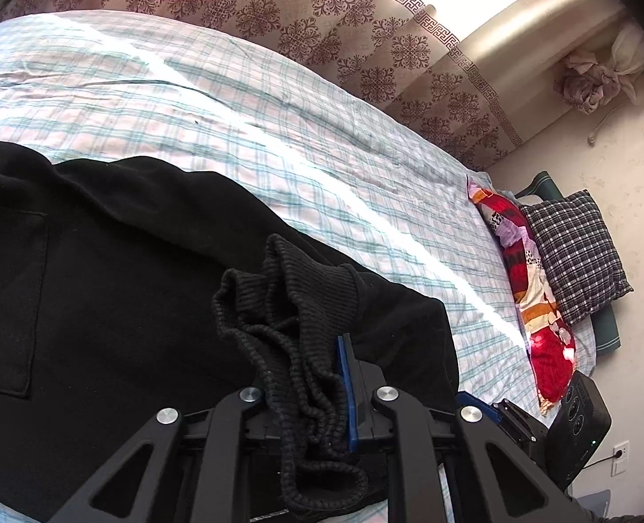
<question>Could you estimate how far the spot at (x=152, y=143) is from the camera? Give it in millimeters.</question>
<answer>Roughly 193 mm from the viewpoint.</answer>
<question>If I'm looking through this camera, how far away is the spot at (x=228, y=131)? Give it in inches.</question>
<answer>I'd estimate 10.2 in.</answer>
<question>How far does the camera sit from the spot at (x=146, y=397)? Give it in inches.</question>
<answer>I'd say 4.4 in.</answer>
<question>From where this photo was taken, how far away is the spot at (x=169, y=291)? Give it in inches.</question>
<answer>Approximately 5.6 in.</answer>
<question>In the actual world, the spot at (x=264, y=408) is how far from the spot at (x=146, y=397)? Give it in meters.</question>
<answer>About 0.087 m apart.</answer>
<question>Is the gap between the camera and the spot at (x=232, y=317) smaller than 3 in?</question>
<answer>No</answer>
